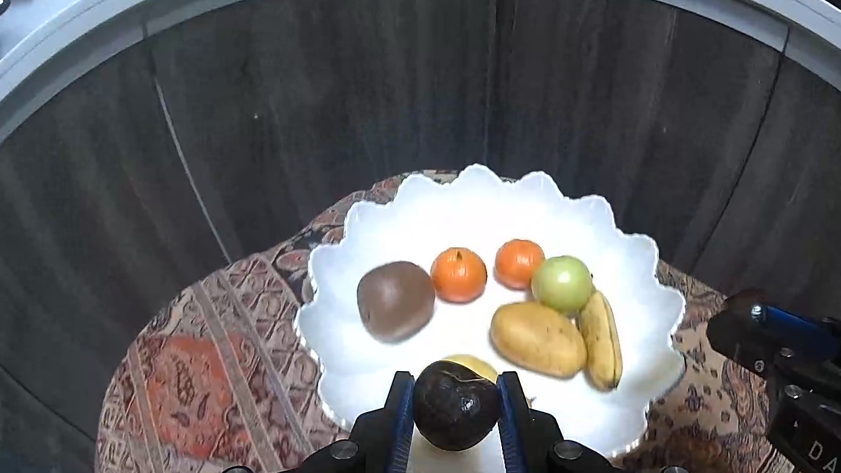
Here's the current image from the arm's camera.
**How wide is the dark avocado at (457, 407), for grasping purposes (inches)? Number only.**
1.1

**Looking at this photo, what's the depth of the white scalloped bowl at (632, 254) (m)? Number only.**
0.290

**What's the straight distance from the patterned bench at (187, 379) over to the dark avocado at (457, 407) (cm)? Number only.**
28.7

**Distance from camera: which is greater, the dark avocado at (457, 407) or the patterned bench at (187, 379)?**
patterned bench

